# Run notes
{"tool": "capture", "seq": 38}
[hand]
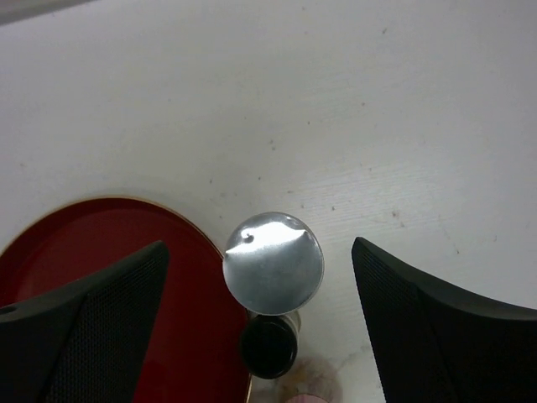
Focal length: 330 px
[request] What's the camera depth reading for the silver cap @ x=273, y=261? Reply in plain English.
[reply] About 7.2 inches from the camera.
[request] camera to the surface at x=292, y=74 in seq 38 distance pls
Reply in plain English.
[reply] 14.5 inches.
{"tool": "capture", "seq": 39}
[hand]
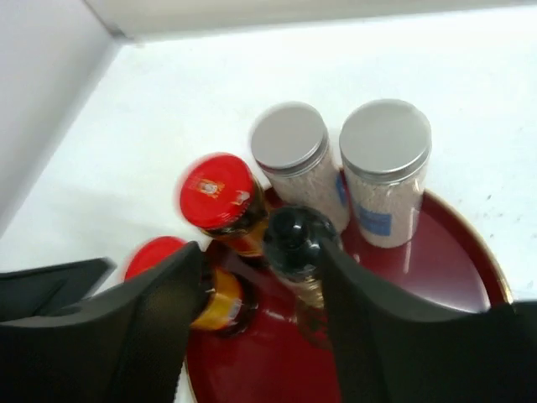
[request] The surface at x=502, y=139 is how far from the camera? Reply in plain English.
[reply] Depth: 13.7 inches.
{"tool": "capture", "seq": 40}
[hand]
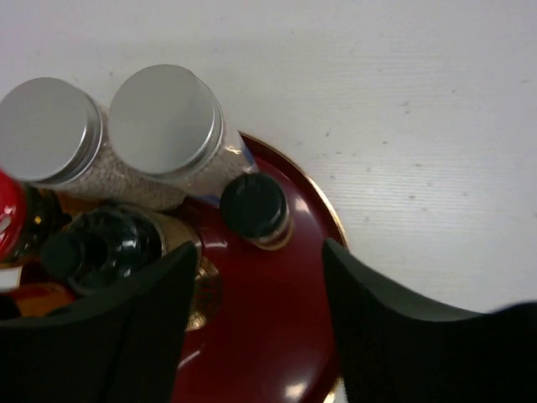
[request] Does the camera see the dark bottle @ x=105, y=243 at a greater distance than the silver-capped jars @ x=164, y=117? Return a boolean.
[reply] true
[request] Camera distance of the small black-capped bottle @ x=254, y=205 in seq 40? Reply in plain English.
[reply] I'd say 7.7 inches.
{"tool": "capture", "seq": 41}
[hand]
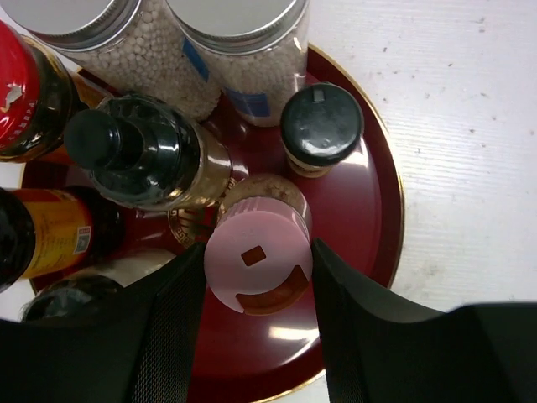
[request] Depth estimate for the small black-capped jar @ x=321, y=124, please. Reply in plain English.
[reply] That's 6.3 inches.
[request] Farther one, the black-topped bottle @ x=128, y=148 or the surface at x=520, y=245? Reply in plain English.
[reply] The surface at x=520, y=245, by depth.
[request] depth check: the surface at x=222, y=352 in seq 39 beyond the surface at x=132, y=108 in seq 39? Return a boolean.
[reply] false
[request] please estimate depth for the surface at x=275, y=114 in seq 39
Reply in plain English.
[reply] The depth is 10.3 inches.
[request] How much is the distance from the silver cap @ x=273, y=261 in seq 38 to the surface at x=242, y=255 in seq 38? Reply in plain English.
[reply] ~0.7 inches
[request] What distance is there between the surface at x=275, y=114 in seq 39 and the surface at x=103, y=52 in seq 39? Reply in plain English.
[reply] approx 26.9 inches
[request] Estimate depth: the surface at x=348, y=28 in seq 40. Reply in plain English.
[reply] The depth is 12.6 inches.
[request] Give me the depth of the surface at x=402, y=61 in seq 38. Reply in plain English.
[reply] About 14.0 inches.
